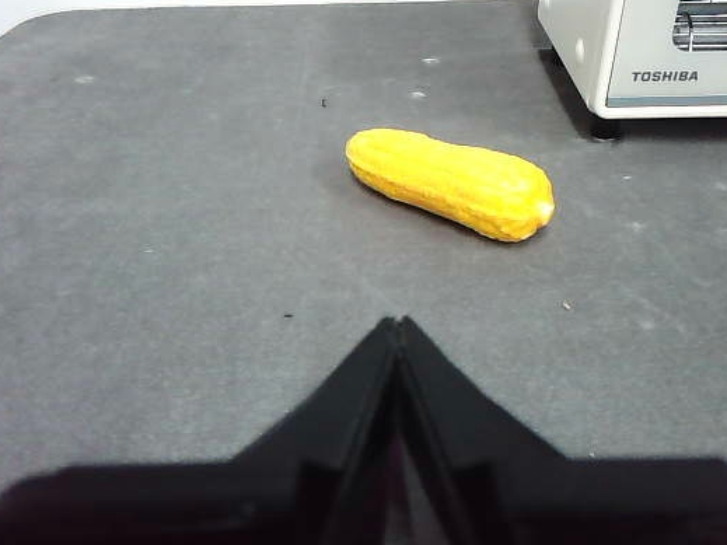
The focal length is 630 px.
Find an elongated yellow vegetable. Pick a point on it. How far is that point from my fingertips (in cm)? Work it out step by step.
Where the fingertips would meet: at (400, 362), depth ≈ 12.3 cm
Elongated yellow vegetable: at (451, 182), depth ≈ 34.0 cm
Ahead = object depth - fingertip depth = 34.0 - 12.3 = 21.7 cm
Right of the fingertips ≈ 2.9 cm
Down from the fingertips ≈ -4.4 cm
Total distance = √(ahead² + right² + down²) = √(21.7² + 2.9² + (-4.4)²) = 22.3 cm
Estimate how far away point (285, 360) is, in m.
0.281
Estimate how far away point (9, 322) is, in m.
0.303
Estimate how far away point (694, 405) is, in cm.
25.6
